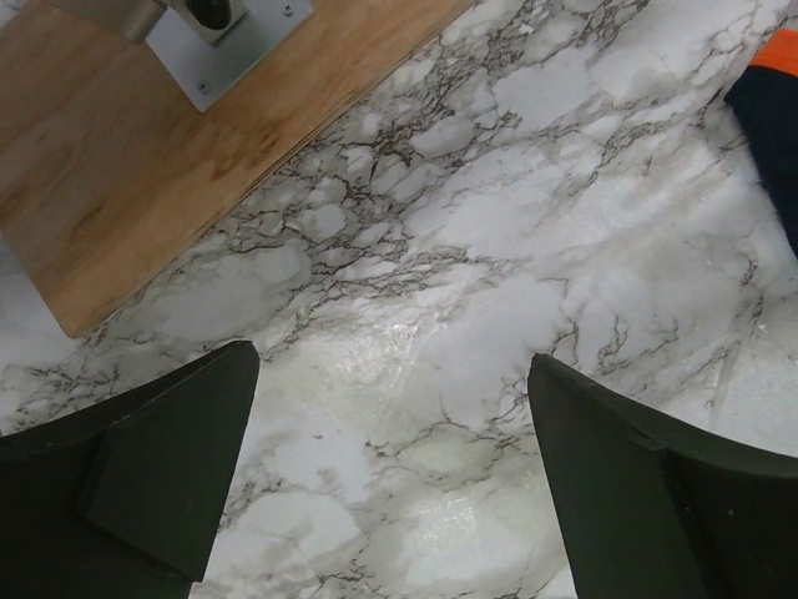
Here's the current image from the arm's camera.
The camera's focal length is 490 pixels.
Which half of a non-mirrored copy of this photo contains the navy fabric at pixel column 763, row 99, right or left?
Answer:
right
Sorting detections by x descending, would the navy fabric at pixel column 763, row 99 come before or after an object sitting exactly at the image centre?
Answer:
before
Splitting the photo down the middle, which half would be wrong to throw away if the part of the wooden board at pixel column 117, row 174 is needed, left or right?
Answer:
left
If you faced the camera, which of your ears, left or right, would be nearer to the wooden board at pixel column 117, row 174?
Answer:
right
